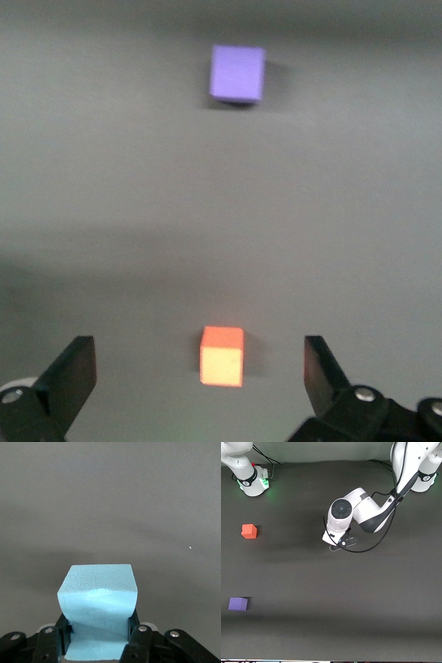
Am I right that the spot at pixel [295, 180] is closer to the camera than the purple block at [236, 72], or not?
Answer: no
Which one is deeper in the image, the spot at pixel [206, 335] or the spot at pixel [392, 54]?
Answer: the spot at pixel [206, 335]
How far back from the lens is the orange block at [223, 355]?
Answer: Depth: 0.533 m.
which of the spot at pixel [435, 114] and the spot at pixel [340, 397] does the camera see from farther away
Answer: I think the spot at pixel [435, 114].
